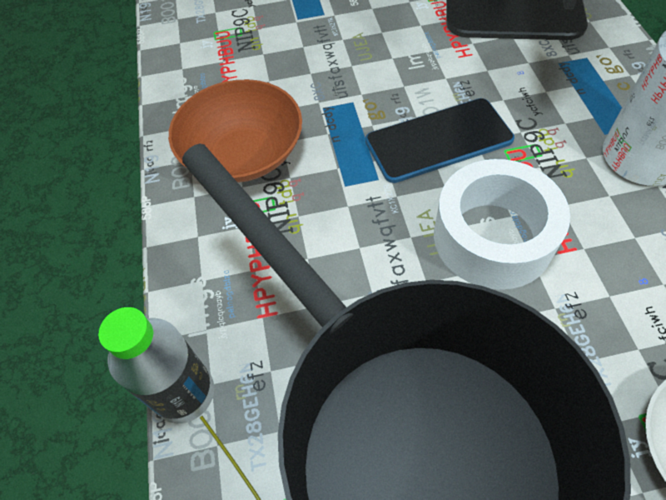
farther object (the bowl at <239, 126> | the bottle at <156, 365>) = the bowl
more distant: the phone at <438, 140> or the point at <278, 380> = the phone at <438, 140>
d_depth(the point at <131, 223>, the point at <388, 459>) = 1.218 m
measured distance the bottle at <156, 365> to the bowl at <239, 126> = 0.328 m
the point at <472, 135> vs the point at <349, 467> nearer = the point at <349, 467>
the point at <167, 417> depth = 0.424 m
Distance (the point at <131, 223>, the point at <278, 380>) = 1.317 m
